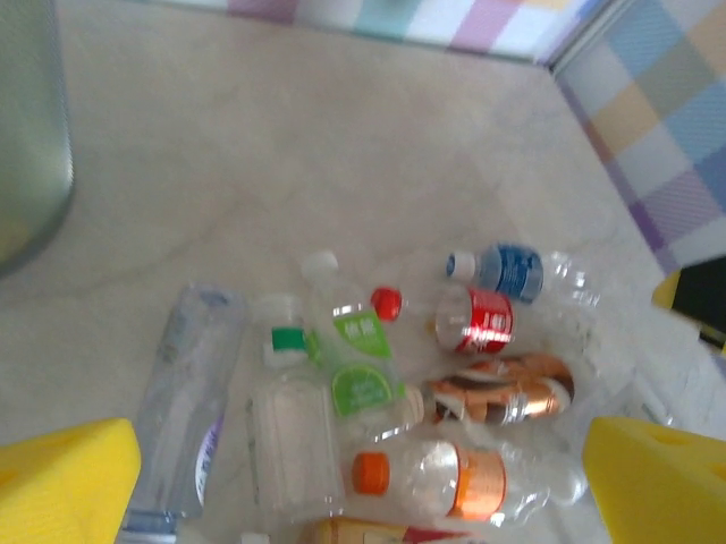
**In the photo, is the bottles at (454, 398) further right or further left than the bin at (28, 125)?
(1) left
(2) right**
2

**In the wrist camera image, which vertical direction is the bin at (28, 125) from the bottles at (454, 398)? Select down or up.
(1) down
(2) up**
2

